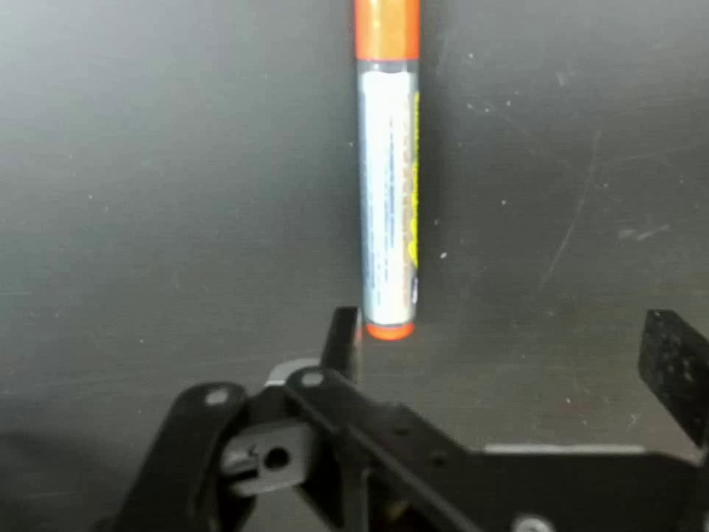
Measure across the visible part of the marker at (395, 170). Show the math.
Physical span ≈ 1.8 cm
Endpoints: (359, 170), (417, 170)
Span in the image = 417 - 359 = 58 px
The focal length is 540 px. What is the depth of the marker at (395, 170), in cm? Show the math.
Depth = focal length × physical span / span in the image = 540 × 1.8 / 58 = 16.8 cm
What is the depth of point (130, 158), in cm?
17.8
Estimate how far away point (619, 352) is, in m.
0.21
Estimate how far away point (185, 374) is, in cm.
21.8
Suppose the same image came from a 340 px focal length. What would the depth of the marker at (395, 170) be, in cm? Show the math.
Depth = focal length × physical span / span in the image = 340 × 1.8 / 58 = 10.6 cm
